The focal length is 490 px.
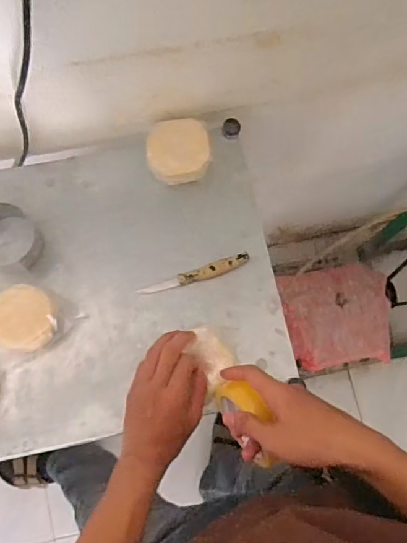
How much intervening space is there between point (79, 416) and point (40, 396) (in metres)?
0.056

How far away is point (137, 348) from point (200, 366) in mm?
103

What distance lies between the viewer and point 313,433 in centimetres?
43.2

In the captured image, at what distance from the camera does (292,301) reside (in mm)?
1159

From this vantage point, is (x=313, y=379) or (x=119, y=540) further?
(x=313, y=379)

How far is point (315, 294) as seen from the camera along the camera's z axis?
45.92 inches

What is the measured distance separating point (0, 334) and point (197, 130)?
36.0 centimetres

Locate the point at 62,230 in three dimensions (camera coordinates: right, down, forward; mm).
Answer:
(-195, -57, 672)

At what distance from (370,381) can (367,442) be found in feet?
3.355

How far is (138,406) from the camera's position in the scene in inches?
20.89

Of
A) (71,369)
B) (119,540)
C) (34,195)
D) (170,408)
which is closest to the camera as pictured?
(119,540)

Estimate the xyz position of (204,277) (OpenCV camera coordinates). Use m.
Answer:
(0.001, 0.008, 0.648)

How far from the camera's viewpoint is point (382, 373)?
4.458ft

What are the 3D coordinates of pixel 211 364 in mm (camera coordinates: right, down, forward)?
(9, 112, 577)

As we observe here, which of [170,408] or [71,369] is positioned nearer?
[170,408]

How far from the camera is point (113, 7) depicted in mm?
521

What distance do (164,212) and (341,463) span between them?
0.399 metres

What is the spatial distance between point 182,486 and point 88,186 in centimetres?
86.9

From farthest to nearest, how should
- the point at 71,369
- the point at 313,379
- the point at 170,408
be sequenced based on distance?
the point at 313,379, the point at 71,369, the point at 170,408

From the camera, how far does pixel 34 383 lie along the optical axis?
2.010 ft

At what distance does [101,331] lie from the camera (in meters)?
0.638

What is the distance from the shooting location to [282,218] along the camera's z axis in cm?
129.5

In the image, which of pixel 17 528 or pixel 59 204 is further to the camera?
pixel 17 528
